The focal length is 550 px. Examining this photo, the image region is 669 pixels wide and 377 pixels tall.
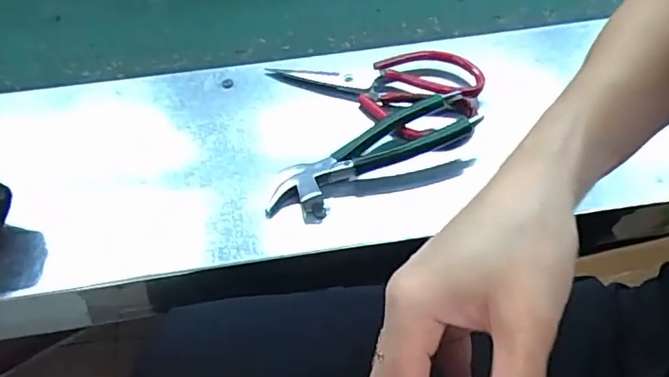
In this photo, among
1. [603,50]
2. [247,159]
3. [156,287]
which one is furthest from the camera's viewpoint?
[247,159]

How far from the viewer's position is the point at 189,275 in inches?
16.37

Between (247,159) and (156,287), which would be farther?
(247,159)

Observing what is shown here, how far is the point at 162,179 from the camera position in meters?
0.48

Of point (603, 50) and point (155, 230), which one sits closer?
point (603, 50)

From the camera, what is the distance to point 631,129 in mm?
278

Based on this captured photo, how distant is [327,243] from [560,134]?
0.22 m

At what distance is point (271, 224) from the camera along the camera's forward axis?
0.44m

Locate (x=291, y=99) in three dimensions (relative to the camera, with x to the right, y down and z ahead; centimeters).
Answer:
(-4.1, -8.5, 52.7)

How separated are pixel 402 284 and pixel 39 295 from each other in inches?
12.34

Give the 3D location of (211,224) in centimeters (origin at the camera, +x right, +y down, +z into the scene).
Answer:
(-9.9, 2.9, 44.4)

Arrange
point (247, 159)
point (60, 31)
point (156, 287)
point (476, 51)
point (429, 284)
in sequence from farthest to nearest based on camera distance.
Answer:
1. point (60, 31)
2. point (476, 51)
3. point (247, 159)
4. point (156, 287)
5. point (429, 284)

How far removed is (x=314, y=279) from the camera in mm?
440

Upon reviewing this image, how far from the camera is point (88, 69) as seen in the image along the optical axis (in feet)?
1.96

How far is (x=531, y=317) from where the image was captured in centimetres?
20.6

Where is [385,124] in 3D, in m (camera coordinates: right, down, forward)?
(0.044, -0.055, 0.476)

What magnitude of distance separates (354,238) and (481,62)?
273 mm

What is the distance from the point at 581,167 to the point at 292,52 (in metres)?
0.43

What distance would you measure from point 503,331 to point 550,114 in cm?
11.4

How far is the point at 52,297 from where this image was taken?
413 mm

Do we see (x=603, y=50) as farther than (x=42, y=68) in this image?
No

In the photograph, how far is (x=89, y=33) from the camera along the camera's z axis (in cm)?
63.8

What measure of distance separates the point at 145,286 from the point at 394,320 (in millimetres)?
263
